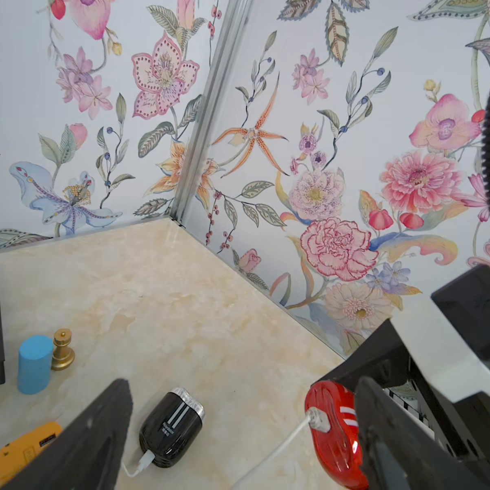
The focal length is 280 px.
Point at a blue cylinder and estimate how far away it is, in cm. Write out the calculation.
Position in the image: (36, 348)
Edges: (33, 394), (37, 335)
Span in pixels = sqrt((37 - 33)^2 + (394 - 335)^2) = 59 px
Real span ≈ 6.3 cm
Distance from the camera = focal length * real span / span in pixels = 280 * 6.3 / 59 = 29.9 cm
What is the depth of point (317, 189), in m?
0.598
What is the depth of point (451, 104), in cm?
45.6
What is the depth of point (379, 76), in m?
0.501
